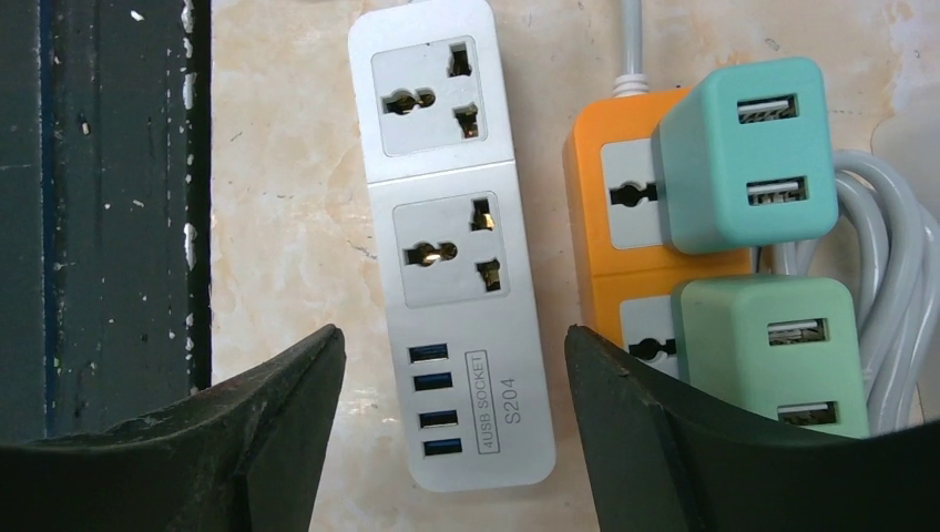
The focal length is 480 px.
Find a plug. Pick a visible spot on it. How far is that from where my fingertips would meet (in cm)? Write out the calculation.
Where the fingertips would meet: pixel (457, 335), depth ≈ 14.9 cm
Plug: pixel (745, 176), depth ≈ 10.3 cm
Forward = object depth - fingertip depth = 10.3 - 14.9 = -4.6 cm
Right of the fingertips ≈ 6.3 cm
Down from the fingertips ≈ -4.0 cm
Straight-line distance = sqrt(forward^2 + right^2 + down^2) = sqrt((-4.6)^2 + 6.3^2 + (-4.0)^2) = 8.8 cm
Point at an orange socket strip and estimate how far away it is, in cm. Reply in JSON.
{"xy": [621, 274], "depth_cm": 14.9}
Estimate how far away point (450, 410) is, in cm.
15.6
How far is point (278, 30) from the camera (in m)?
0.193
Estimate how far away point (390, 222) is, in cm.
15.5
